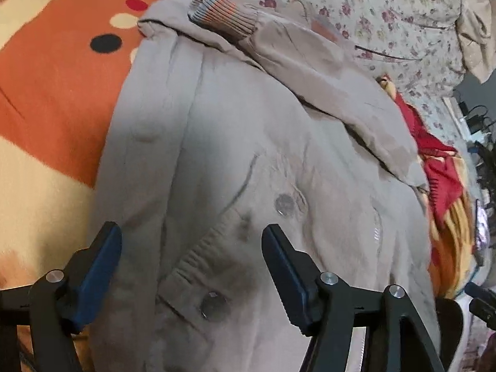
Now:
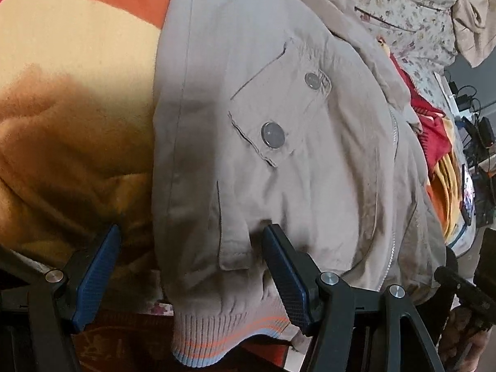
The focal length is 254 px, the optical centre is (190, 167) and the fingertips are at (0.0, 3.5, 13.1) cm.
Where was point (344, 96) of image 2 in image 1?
[320, 222]
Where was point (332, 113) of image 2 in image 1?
[306, 240]
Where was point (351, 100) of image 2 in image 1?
[329, 226]
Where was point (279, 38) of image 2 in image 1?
[245, 157]
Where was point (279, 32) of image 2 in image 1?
[247, 147]
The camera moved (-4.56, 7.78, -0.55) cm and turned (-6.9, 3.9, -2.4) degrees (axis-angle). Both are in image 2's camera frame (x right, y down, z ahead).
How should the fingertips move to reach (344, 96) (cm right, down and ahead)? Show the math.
Match in image 1: (320, 222)
Lens distortion: too large to triangulate
Depth by eye: about 17.2 cm
Right of the camera: about 12.4 cm
Down from the camera: about -5.7 cm
Offset = (right, down, depth) - fingertips = (12.4, -5.7, 17.2) - (0.0, 3.5, 13.1) = (12.4, -9.2, 4.1) cm
Between the fingers? no
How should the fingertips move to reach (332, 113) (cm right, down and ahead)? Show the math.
Match in image 1: (306, 240)
Lens distortion: too large to triangulate
Depth by eye: about 17.7 cm
Right of the camera: about 11.4 cm
Down from the camera: about -4.3 cm
Offset = (right, down, depth) - fingertips = (11.4, -4.3, 17.7) - (0.0, 3.5, 13.1) = (11.4, -7.8, 4.6) cm
Between the fingers? no
